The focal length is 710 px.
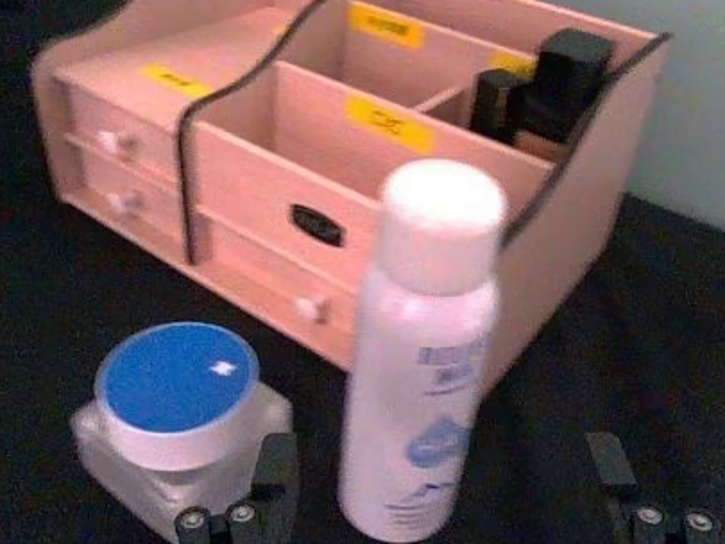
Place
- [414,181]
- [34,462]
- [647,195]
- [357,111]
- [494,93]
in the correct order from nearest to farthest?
[414,181], [34,462], [494,93], [357,111], [647,195]

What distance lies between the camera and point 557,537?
279 millimetres

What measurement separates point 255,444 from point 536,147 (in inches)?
6.88

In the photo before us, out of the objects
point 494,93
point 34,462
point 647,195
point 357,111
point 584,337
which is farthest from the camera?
point 647,195

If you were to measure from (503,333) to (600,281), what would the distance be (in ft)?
0.398

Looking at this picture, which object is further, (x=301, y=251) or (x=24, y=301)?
(x=24, y=301)

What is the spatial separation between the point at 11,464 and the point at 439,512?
0.169m

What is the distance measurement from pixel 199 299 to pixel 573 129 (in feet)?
0.670

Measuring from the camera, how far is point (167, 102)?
1.194ft

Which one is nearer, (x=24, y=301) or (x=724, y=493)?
(x=724, y=493)

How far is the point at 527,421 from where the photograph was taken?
322 mm

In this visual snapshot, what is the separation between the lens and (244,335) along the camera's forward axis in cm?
35.3

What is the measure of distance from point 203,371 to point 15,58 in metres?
0.458

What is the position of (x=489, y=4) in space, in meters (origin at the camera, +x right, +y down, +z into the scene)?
(0.073, -0.154, 0.392)

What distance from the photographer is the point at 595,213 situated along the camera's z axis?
36.7 centimetres

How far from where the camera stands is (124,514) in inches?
10.86

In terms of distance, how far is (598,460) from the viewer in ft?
0.491

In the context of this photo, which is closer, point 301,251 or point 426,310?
point 426,310

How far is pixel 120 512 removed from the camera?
0.907ft

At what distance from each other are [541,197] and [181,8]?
27.6 cm

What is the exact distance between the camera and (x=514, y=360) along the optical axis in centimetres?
35.0

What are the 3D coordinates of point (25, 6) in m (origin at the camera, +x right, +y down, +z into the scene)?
(-0.328, -0.260, 0.691)

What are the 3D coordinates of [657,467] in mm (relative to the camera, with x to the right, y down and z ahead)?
(129, 86, 304)
